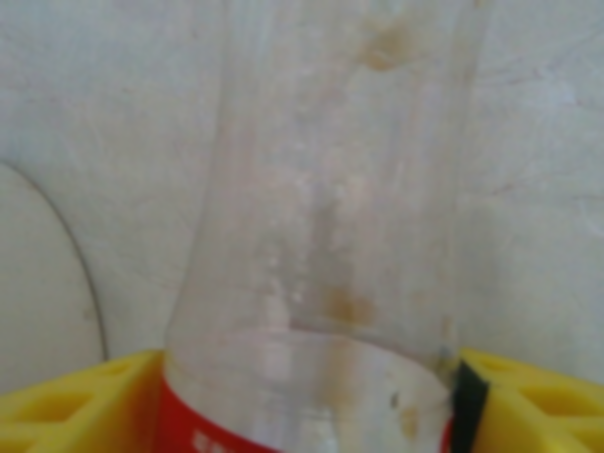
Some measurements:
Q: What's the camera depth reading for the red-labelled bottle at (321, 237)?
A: The depth is 112 mm.
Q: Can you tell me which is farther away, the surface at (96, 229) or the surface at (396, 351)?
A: I think the surface at (96, 229).
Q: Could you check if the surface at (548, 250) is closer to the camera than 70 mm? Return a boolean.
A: False
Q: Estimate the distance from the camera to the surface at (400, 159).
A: 109 mm from the camera.
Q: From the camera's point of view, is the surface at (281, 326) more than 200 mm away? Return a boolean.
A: False
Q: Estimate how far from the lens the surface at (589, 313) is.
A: I'd say 91 mm.
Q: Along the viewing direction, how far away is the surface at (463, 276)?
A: Its depth is about 101 mm.
